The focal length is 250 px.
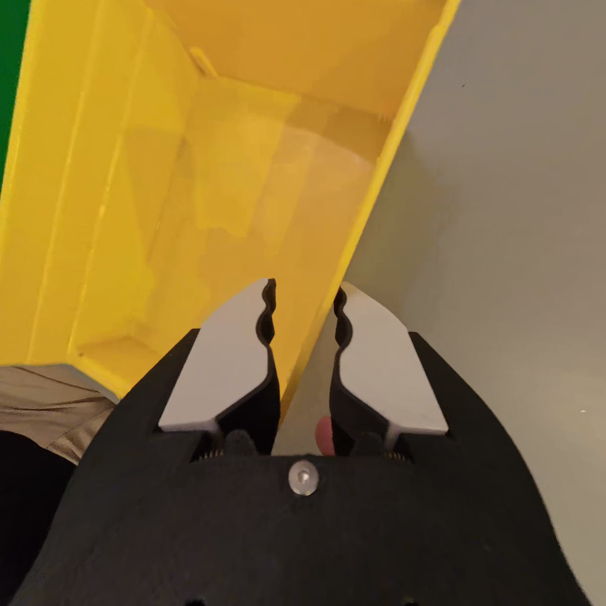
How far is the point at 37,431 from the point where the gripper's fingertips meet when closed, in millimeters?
445

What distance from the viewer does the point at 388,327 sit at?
0.094 metres

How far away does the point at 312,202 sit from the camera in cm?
20.0

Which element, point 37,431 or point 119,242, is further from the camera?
point 37,431

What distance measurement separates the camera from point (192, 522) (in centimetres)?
4.3

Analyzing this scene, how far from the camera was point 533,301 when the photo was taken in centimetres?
16.9

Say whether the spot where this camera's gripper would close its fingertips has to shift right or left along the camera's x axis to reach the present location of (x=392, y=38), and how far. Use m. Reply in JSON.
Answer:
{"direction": "right", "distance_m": 0.044}

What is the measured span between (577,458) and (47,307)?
0.387 metres

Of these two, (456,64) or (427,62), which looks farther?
(456,64)

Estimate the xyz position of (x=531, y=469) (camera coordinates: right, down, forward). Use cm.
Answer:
(15.9, 11.6, 17.6)

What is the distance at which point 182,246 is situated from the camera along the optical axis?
0.235 meters

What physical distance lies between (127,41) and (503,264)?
0.291m

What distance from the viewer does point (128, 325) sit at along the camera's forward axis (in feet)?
0.837

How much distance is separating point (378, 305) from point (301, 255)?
0.113m

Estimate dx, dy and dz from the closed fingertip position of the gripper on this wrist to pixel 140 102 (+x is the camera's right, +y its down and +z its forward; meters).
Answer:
(-0.121, -0.138, 0.044)

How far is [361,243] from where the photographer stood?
0.199m

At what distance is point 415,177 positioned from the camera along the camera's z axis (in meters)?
0.185

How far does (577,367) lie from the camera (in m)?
0.165

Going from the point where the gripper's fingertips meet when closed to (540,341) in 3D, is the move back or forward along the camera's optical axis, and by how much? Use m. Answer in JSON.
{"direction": "forward", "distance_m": 0.026}

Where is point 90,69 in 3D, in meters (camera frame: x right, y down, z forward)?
(-0.133, -0.146, 0.159)

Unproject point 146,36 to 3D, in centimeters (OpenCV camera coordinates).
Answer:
(-10.7, -18.2, 17.3)

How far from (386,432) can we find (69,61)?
9.94 inches

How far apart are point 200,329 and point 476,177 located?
200 mm

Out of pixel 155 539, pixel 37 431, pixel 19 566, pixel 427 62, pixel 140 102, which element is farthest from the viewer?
pixel 37 431

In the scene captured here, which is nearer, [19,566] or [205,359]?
[205,359]

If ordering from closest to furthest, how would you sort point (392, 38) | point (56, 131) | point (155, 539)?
point (155, 539) < point (392, 38) < point (56, 131)

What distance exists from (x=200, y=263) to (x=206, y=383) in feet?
0.598
